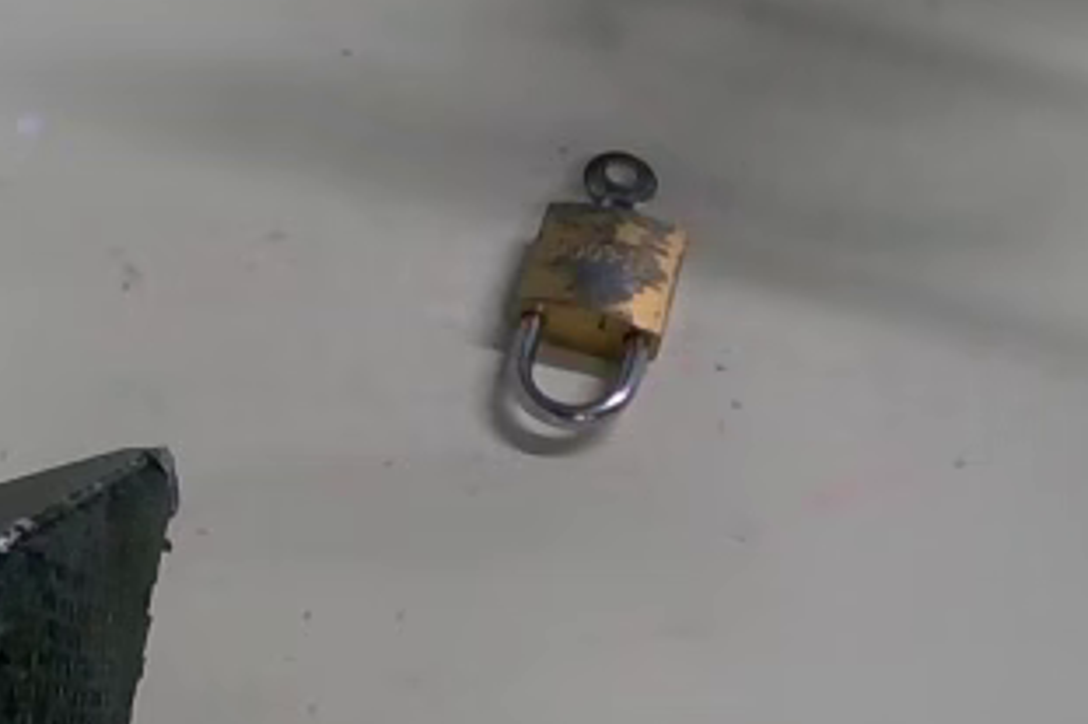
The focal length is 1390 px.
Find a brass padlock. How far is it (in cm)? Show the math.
Pixel: (596, 288)
Edges: (522, 265), (665, 312)
Size in the image = √((665 − 522)² + (312 − 265)²) = 151 px
Actual size ≈ 2.2 cm
Distance from the camera = focal length × actual size / size in the image = 1390 × 2.2 / 151 = 20.3 cm
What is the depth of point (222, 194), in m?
0.224
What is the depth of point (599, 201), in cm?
22.7
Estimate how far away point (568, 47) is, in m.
0.252
